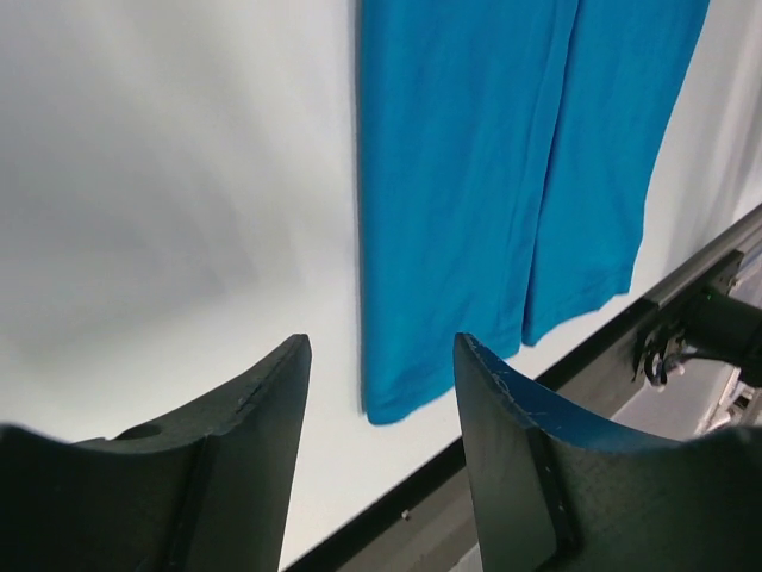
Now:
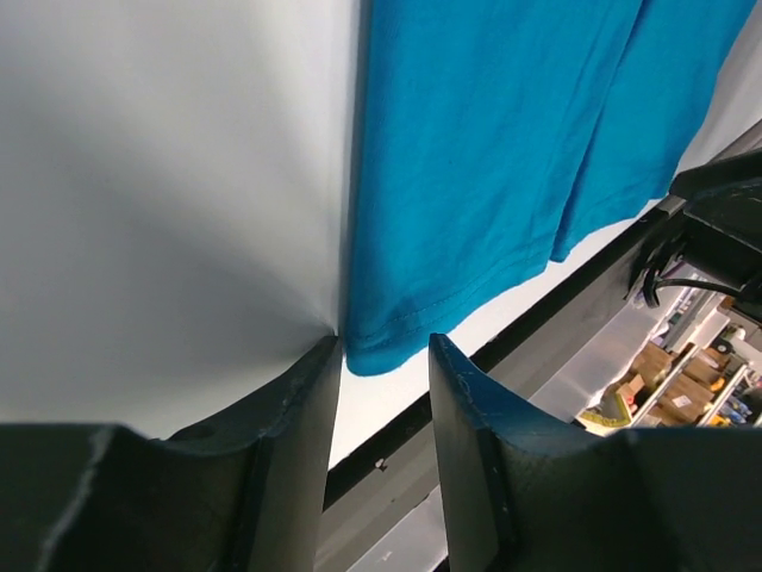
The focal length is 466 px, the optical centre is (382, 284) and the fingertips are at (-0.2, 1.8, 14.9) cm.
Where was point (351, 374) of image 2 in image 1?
[370, 424]
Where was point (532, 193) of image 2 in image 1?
[493, 299]
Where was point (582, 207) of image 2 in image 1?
[543, 306]
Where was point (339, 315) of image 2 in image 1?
[358, 385]
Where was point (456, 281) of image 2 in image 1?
[439, 361]
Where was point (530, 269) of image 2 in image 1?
[504, 351]
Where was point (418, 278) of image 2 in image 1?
[410, 358]
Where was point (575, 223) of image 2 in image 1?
[538, 317]
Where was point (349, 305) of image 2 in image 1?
[364, 375]
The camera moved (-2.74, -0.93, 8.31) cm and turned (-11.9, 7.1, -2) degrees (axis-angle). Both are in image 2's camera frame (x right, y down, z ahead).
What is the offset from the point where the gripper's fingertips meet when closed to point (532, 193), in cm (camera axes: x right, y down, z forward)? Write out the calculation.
Match in image 1: (493, 299)
Lens distortion: small
Corrected for the turn = (493, 299) rotated by (11.9, -7.1, 2) degrees = (435, 205)
Shift in x = 435 - 532 = -97 px
Pixels from centre = 435 - 382 = 53 px
Depth = (focal length * move right - pixels from centre * move ahead) / shift = (466 * (-2.74) - 53 * 8.31) / (-97) = (-1276.84 - 440.43) / (-97) = -1717.27 / (-97) = 17.7 cm
Right of the camera = (x - centre x) * depth / focal length = (532 - 382) * 17.7 / 466 = 5.7 cm
Down from the camera = (y - centre y) * depth / focal length = (193 - 284) * 17.7 / 466 = -3.5 cm
Offset = (right, down, depth) - fingertips = (5.7, -3.5, 17.7) - (-0.2, 1.8, 14.9) = (5.9, -5.3, 2.8) cm
Between the fingers? no
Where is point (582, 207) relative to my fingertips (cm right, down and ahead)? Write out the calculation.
Match in image 1: (543, 306)
Lens distortion: small
Corrected for the turn = (543, 306) rotated by (11.9, -7.1, 2) degrees = (483, 214)
Shift in x = 483 - 582 = -99 px
Pixels from centre = 483 - 382 = 101 px
Depth = (focal length * move right - pixels from centre * move ahead) / shift = (466 * (-2.74) - 101 * 8.31) / (-99) = (-1276.84 - 839.31) / (-99) = -2116.15 / (-99) = 21.4 cm
Right of the camera = (x - centre x) * depth / focal length = (582 - 382) * 21.4 / 466 = 9.2 cm
Down from the camera = (y - centre y) * depth / focal length = (207 - 284) * 21.4 / 466 = -3.5 cm
Offset = (right, down, depth) - fingertips = (9.2, -3.5, 21.4) - (-0.2, 1.8, 14.9) = (9.4, -5.3, 6.5) cm
Between the fingers? no
